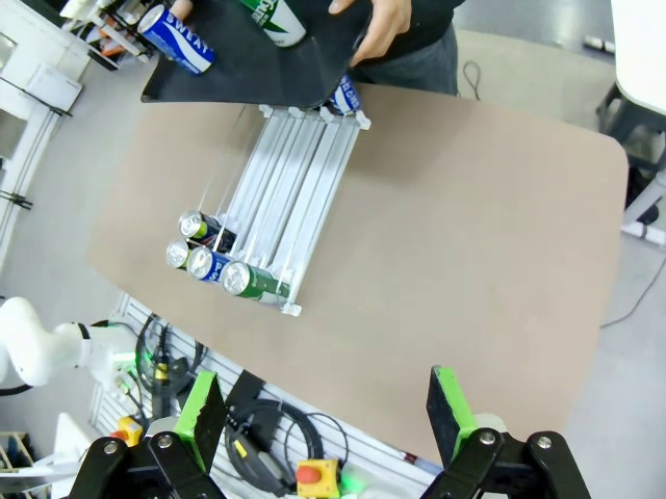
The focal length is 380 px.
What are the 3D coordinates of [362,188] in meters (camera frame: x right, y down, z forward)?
(0.050, -0.120, 0.648)

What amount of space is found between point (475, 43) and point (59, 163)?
358.7 cm

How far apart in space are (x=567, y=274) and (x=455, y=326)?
0.633 feet

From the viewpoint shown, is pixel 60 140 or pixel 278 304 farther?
pixel 60 140

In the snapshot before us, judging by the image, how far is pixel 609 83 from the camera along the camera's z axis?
1326 mm

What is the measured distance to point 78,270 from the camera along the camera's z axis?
7.697 feet

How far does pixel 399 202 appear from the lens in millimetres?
619

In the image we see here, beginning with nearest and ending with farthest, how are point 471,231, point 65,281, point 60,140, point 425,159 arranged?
point 471,231 < point 425,159 < point 65,281 < point 60,140

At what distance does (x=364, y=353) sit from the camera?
58.6 centimetres

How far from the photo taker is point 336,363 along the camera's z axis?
599mm

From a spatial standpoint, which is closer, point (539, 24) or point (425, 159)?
point (425, 159)

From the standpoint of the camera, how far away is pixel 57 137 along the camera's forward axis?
3.082 metres

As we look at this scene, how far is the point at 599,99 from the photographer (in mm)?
1335

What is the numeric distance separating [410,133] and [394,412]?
0.469 metres

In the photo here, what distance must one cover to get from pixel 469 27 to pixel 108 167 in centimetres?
260.7

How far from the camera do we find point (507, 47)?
5.085 ft

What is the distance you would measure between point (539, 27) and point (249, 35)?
1.797 metres

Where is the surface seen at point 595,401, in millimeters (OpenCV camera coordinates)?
(976, 536, 1100)

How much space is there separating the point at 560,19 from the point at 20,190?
4.949 meters

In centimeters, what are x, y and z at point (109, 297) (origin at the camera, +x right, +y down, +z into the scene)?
(-143.1, 25.5, 212.8)

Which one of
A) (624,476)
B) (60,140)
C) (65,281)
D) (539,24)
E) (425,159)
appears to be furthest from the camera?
(60,140)

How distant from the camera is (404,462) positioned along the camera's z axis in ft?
2.128

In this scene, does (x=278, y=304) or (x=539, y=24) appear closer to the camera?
(x=278, y=304)
